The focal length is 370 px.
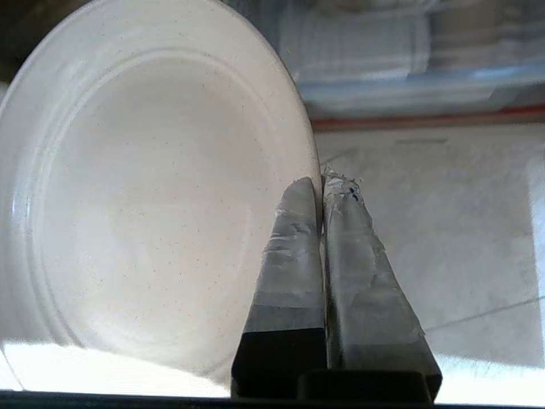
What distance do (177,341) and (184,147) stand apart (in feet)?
0.306

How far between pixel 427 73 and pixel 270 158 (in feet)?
0.783

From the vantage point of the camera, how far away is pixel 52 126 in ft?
0.662

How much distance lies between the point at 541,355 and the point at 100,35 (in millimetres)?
686

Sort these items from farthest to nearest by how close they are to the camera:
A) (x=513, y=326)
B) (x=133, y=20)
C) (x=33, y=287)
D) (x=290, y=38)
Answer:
(x=513, y=326)
(x=290, y=38)
(x=33, y=287)
(x=133, y=20)

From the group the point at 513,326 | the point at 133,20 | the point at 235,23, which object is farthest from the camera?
the point at 513,326

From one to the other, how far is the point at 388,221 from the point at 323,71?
0.346 m

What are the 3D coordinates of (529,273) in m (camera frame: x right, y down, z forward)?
(0.399, 0.107, 0.547)

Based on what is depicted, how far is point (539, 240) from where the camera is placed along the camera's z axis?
542 millimetres

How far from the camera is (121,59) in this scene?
185 millimetres

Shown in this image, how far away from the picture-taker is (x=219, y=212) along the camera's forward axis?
0.568ft

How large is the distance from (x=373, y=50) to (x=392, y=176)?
0.314 meters

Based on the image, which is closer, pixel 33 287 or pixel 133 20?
pixel 133 20

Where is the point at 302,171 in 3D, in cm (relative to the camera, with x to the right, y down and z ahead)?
(1.2, -1.2, 14.0)

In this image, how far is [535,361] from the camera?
54.1cm

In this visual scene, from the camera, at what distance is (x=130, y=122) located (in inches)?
7.61

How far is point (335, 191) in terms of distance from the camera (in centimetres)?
12.0

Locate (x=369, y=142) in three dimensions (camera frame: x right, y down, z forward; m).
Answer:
(0.149, -0.095, 0.559)

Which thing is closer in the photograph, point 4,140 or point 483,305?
point 4,140

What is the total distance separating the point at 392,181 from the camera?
24.61 inches

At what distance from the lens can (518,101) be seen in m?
0.442

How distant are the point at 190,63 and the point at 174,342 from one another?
132 mm

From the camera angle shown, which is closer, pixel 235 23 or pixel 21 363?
pixel 235 23
